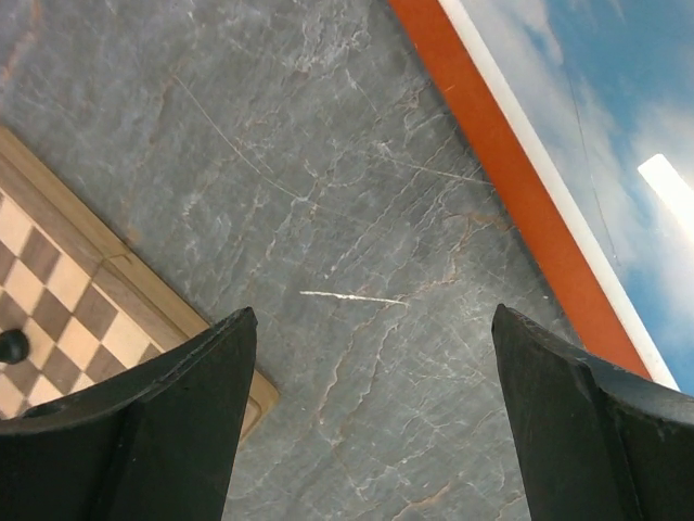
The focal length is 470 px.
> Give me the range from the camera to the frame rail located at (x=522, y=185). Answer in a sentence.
The camera is separated from the frame rail located at (x=522, y=185) by 0.224 m.
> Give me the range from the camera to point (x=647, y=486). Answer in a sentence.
The camera is separated from point (x=647, y=486) by 0.065 m.
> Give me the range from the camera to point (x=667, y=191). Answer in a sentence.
The camera is separated from point (x=667, y=191) by 0.206 m.
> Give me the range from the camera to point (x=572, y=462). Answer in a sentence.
The camera is separated from point (x=572, y=462) by 0.090 m.
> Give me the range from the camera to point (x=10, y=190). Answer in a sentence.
The camera is separated from point (x=10, y=190) by 0.334 m.
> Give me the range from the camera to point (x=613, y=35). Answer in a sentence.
The camera is separated from point (x=613, y=35) by 0.206 m.
